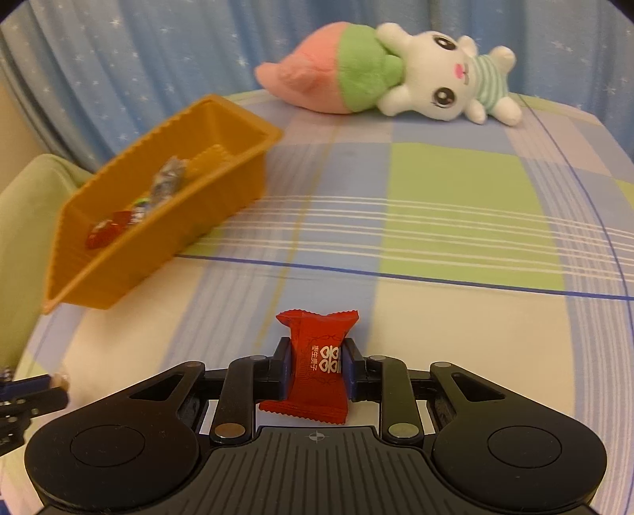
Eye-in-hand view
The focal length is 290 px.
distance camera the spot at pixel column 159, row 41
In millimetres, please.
about 485 millimetres

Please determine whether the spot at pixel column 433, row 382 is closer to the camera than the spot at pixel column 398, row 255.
yes

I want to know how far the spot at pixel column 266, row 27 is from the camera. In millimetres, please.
about 441 millimetres

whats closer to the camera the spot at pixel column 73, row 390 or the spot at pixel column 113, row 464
the spot at pixel column 113, row 464

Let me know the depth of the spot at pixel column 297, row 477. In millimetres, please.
about 44 millimetres

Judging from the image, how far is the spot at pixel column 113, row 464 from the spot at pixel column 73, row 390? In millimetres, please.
about 264 millimetres

